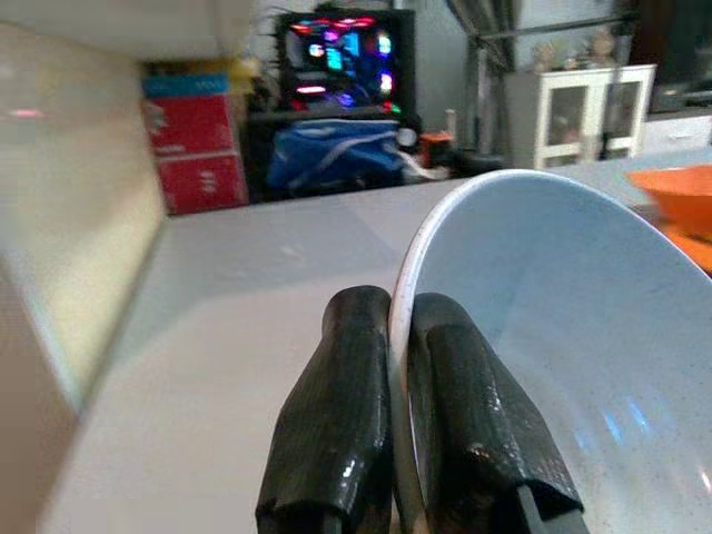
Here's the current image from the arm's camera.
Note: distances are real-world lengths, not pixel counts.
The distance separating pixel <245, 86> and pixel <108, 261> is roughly 0.633 metres.
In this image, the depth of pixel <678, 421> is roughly 0.152 metres.
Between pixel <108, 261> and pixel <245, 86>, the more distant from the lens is pixel <245, 86>.
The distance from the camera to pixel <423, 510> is 0.065 metres.
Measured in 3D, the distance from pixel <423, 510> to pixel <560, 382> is 0.119 metres.
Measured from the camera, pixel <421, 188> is 0.868 metres away.
